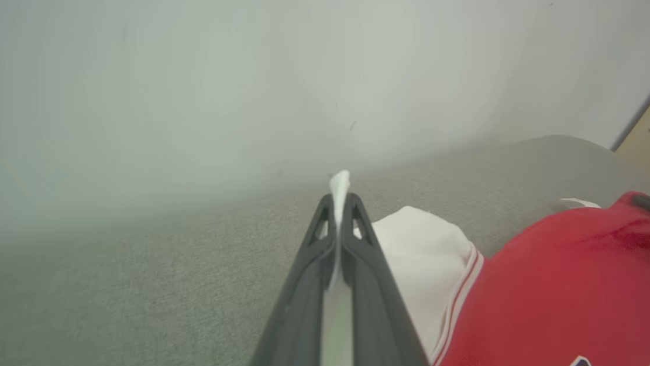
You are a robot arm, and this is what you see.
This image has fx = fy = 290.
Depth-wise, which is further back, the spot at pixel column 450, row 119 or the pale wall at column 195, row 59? spot at pixel column 450, row 119
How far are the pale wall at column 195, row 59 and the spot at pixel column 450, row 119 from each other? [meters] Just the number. 0.440
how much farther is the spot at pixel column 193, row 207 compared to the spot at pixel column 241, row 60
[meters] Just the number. 0.075
